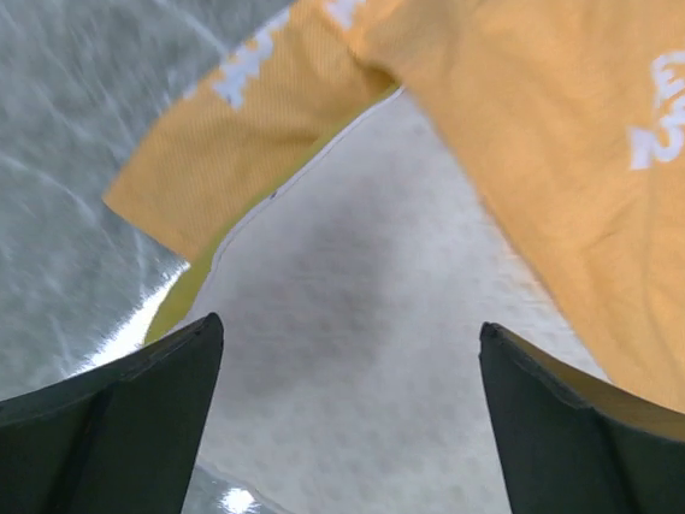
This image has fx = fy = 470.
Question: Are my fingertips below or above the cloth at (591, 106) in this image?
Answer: Below.

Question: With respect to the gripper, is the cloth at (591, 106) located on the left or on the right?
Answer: right

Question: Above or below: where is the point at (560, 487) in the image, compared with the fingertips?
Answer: Below.

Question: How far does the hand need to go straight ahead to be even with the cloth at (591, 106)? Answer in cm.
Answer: Roughly 15.0 cm.

